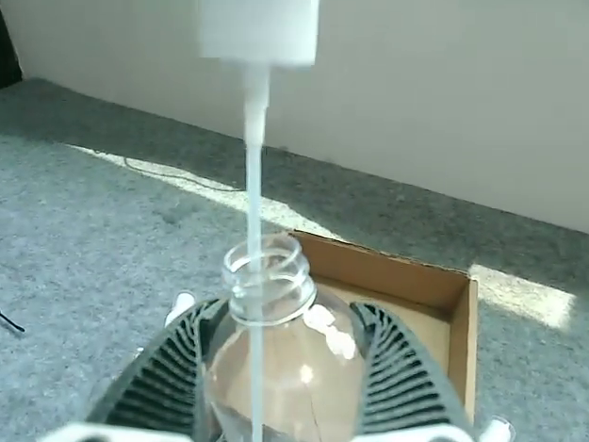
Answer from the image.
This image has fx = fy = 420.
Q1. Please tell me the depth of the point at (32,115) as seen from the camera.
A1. 58 cm.

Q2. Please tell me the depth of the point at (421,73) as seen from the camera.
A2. 42 cm.

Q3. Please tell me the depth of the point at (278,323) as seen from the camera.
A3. 10 cm.

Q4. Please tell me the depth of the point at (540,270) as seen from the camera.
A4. 38 cm.

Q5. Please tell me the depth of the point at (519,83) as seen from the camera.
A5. 38 cm.

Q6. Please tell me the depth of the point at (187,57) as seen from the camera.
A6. 53 cm.

